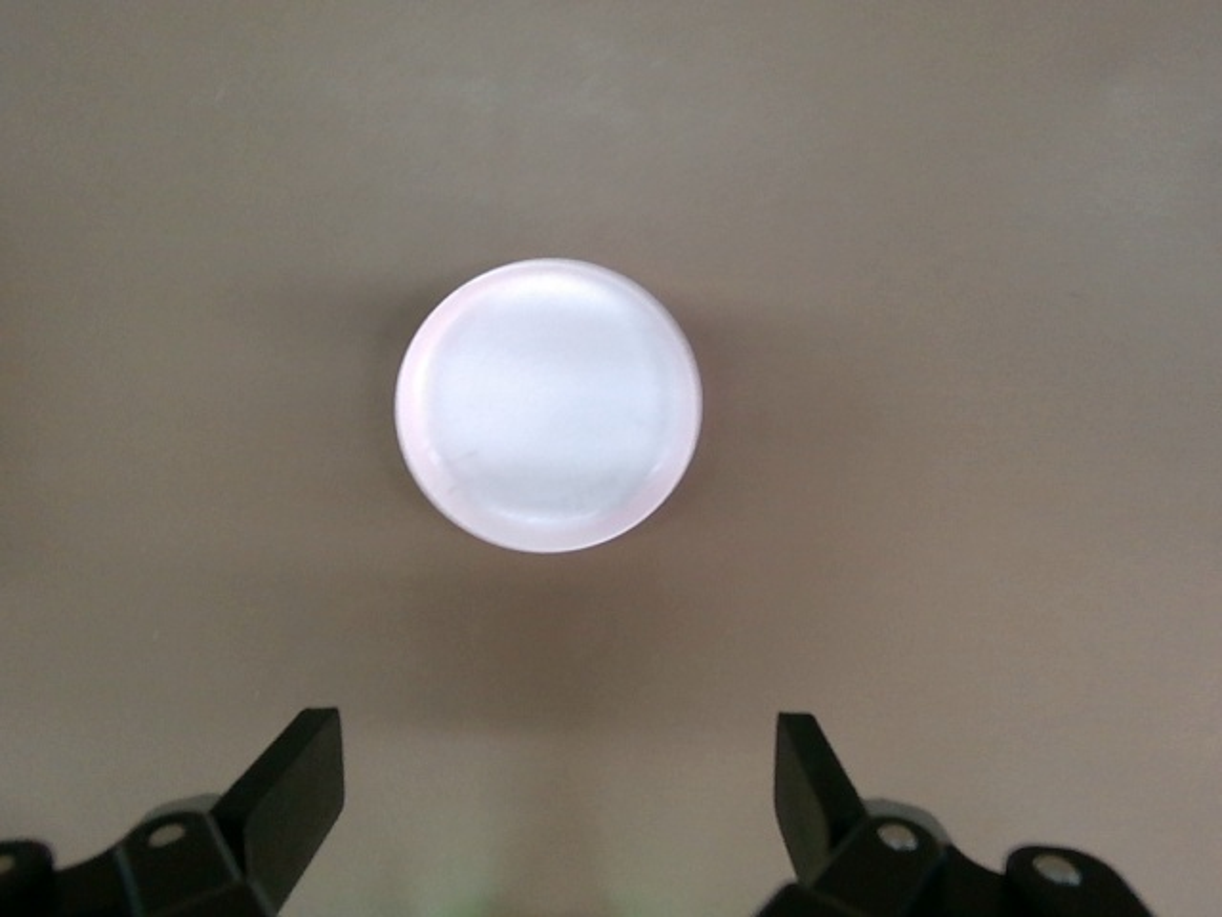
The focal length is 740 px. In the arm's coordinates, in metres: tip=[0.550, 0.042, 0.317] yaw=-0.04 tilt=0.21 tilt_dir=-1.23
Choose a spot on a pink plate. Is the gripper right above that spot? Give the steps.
Pink plate: pixel (548, 405)
Where the gripper would land: (552, 400)
Error right in the image ≈ -0.002 m
Error up in the image ≈ -0.003 m
Image right, in the arm's axes = (cos(yaw), sin(yaw)) = (cos(-0.04), sin(-0.04)) = (0.999, -0.040)
Image up, in the arm's axes = (-sin(yaw), cos(yaw)) = (0.040, 0.999)
Move = error right · image right + error up · image up = -0.002 · (0.999, -0.040) + (-0.003) · (0.040, 0.999) = (-0.002, -0.003) m
New position = tip + move = (0.550, 0.042) + (-0.002, -0.003) = (0.548, 0.039) m
Length of the move = √((-0.002)² + (-0.003)²) = 0.004 m
Lined up (within 0.02 m)? 0.004 < 0.02, so yes
